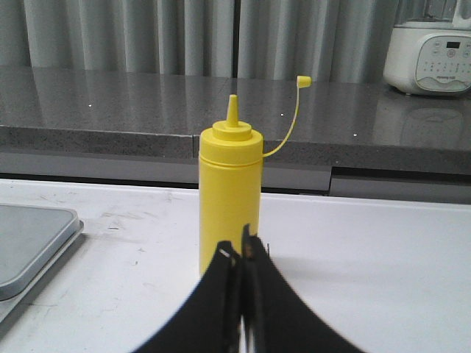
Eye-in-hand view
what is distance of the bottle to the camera about 33.6 cm
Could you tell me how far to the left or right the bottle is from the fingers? left: 0.7 cm
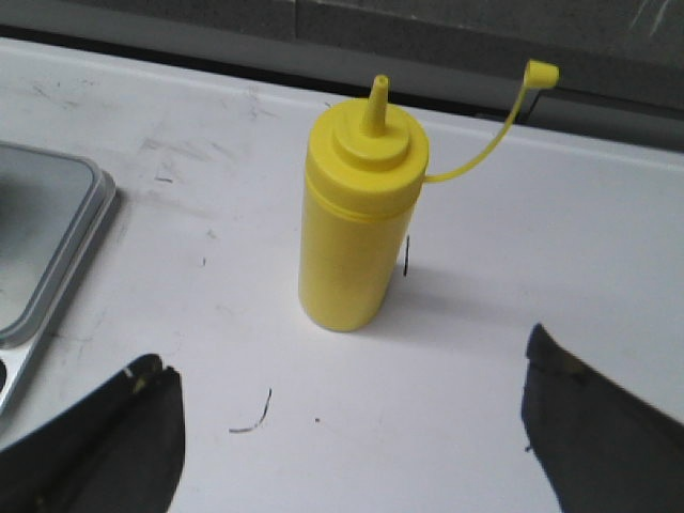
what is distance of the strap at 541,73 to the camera about 21.1 cm
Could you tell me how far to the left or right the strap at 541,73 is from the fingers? right: 7.7 cm
